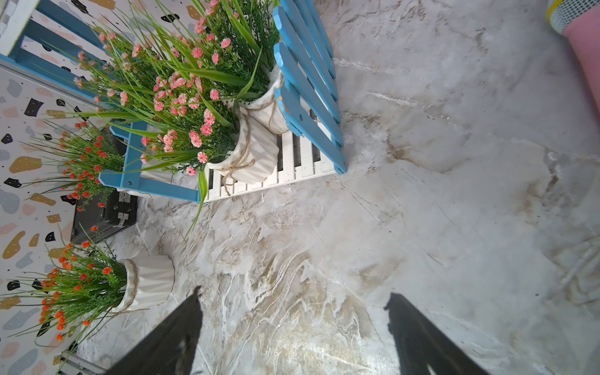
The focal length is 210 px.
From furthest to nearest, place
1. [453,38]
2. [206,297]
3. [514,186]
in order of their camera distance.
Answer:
[206,297], [453,38], [514,186]

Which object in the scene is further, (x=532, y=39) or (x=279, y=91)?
(x=532, y=39)

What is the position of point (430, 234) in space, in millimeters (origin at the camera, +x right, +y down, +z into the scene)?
(150, 50, 234)

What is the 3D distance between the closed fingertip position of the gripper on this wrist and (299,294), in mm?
217

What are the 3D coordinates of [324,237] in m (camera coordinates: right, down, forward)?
(0.040, 0.067, 0.291)

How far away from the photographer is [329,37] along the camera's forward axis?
35.8cm

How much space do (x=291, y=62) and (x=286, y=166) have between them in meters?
0.162

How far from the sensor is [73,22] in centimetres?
27.5

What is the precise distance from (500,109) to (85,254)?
606mm

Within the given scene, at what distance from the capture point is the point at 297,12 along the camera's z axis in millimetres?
216

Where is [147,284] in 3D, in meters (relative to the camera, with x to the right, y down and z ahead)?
(-0.269, 0.167, 0.383)

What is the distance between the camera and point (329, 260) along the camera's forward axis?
28.2 centimetres

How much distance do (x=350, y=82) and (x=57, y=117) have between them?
89.3cm

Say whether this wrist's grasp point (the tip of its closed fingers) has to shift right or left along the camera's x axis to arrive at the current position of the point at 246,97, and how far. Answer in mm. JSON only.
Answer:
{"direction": "left", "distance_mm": 60}

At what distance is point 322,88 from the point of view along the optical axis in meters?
0.259

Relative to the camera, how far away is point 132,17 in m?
0.515

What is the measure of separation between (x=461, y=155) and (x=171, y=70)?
1.145 feet

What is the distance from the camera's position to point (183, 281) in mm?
412

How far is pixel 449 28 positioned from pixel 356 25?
0.432ft

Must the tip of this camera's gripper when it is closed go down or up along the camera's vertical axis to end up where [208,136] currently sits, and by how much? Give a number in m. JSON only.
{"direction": "up", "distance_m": 0.100}

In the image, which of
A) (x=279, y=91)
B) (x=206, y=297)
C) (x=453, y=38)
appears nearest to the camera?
(x=279, y=91)

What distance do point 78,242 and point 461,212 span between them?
0.827 metres

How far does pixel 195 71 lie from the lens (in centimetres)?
18.6

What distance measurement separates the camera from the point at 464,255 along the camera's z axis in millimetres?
216

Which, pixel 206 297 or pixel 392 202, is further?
pixel 206 297

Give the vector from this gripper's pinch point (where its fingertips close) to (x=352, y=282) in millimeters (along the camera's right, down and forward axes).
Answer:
(70, 62, 168)
